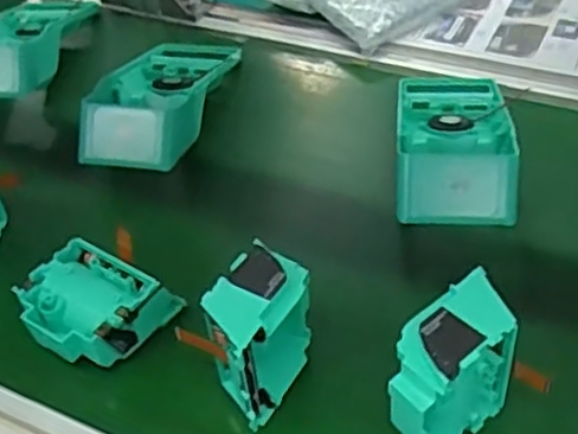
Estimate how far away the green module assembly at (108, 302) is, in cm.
48.0
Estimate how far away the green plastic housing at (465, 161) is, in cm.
57.5
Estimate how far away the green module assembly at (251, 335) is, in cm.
43.5
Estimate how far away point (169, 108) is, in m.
0.622
